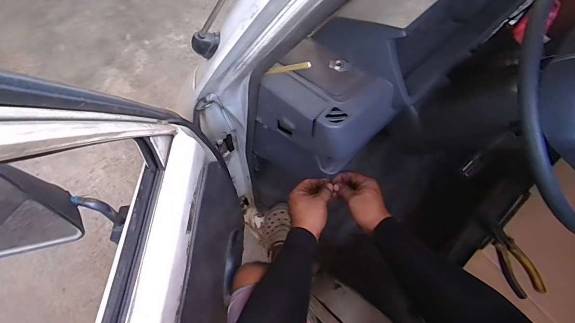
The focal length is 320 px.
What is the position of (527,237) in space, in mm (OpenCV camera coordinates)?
(567, 179, 763)

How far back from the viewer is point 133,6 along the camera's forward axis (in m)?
1.942

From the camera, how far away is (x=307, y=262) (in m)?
0.595

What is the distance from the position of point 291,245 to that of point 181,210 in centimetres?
25.7

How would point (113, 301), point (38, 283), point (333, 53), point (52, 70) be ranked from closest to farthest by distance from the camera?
point (113, 301), point (333, 53), point (38, 283), point (52, 70)

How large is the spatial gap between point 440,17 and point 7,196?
154.5 cm

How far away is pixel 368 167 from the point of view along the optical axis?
108.4 cm

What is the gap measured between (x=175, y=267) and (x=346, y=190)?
38.1cm

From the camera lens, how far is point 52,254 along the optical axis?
1.419 metres

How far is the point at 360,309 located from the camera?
77.5 centimetres

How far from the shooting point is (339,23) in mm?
490

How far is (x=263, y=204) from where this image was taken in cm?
111.5

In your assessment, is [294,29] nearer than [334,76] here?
Yes

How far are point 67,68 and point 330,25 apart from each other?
1.820 meters

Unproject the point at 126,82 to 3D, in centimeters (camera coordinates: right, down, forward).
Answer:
(-89.1, -44.0, 179.0)

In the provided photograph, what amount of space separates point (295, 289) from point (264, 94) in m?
0.330

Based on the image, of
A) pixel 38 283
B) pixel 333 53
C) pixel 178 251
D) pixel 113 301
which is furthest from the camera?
pixel 38 283

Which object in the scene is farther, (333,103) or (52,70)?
(52,70)

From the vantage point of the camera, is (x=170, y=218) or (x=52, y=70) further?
(x=52, y=70)

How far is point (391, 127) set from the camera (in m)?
0.738

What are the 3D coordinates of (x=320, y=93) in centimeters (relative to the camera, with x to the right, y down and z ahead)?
(4.8, -9.9, 47.2)

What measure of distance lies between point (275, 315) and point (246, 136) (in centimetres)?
34.1

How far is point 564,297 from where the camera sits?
29.12 inches
